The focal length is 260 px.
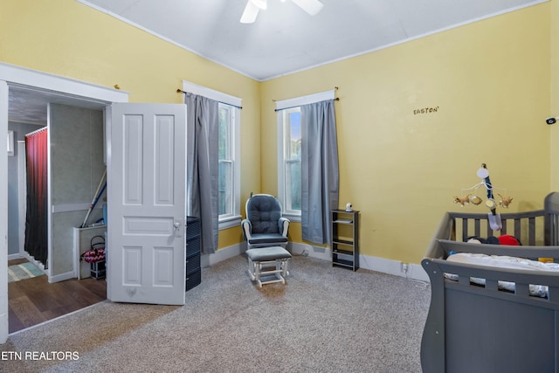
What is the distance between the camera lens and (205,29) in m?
3.04

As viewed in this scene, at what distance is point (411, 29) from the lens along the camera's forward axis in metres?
3.06

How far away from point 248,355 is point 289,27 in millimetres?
3270

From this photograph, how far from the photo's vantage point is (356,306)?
2633 mm

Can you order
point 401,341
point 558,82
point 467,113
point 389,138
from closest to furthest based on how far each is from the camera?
point 401,341
point 558,82
point 467,113
point 389,138

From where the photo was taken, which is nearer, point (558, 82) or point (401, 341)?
point (401, 341)

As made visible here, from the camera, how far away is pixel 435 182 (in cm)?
316

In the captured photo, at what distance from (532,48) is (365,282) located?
9.92 feet

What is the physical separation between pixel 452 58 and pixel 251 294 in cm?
354

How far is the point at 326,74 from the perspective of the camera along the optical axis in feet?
13.0

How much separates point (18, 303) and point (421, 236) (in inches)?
180

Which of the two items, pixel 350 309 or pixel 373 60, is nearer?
pixel 350 309

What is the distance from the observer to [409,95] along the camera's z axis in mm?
3311

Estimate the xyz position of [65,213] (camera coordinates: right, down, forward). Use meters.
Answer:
(-2.80, 0.35, 3.40)

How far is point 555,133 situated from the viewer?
98.0 inches

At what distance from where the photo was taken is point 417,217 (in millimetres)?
3291

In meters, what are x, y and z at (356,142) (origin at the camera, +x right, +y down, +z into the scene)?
(1.11, -0.63, 3.74)

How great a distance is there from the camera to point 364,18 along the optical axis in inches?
113

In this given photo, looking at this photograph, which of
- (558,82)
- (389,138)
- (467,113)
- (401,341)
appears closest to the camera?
(401,341)

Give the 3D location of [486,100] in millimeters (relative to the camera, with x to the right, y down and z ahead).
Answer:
(2256, -935, 2848)

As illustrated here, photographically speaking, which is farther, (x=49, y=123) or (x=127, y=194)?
(x=49, y=123)

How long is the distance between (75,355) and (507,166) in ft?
14.0

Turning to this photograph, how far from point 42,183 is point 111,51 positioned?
2451 millimetres
